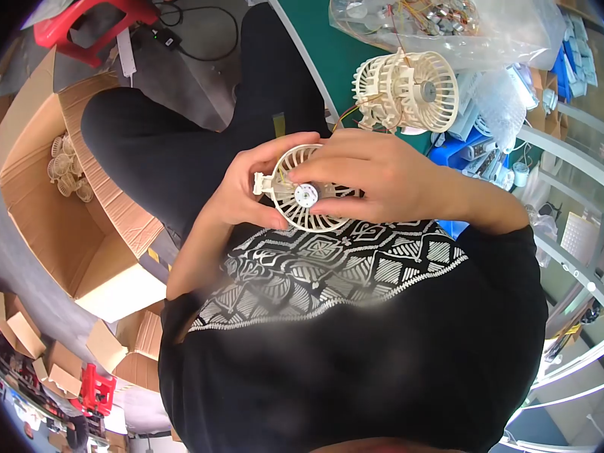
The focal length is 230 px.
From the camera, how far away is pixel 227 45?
65.4cm

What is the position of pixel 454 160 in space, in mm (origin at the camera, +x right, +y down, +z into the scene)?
(275, -122, 341)

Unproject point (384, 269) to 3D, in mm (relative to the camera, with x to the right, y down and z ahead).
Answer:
(87, 46, 233)

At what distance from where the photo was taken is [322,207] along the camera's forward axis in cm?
21.7

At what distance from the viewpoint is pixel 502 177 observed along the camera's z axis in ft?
1.105

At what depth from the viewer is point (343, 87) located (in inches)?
9.14

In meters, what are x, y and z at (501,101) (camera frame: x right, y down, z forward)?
(0.324, -0.211, 0.229)

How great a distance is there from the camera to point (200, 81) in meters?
0.670

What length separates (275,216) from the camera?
0.211m

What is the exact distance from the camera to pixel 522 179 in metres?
0.420

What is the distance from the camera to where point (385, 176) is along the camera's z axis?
161 millimetres

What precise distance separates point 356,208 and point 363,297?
0.289 ft

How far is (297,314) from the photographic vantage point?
23.0 centimetres
